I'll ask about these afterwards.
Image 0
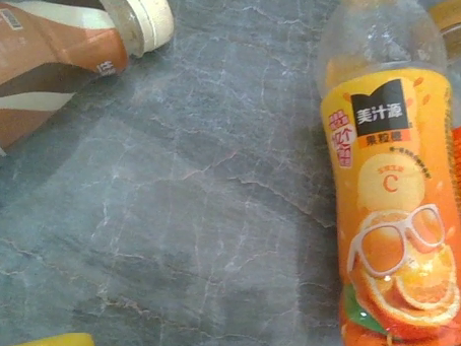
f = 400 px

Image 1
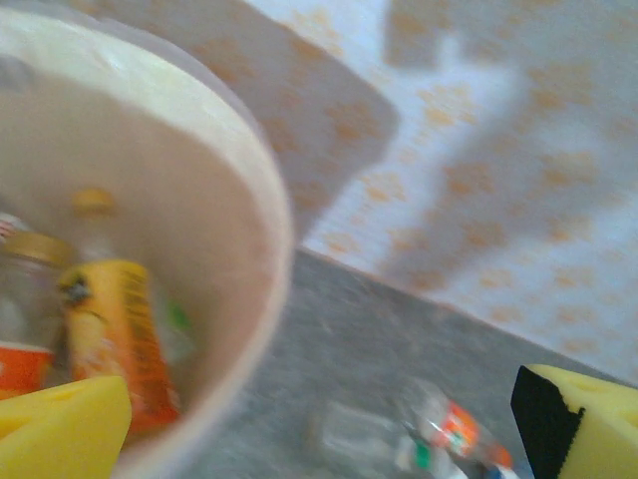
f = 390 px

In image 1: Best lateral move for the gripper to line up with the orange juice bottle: left.
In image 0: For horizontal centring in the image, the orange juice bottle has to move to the left.
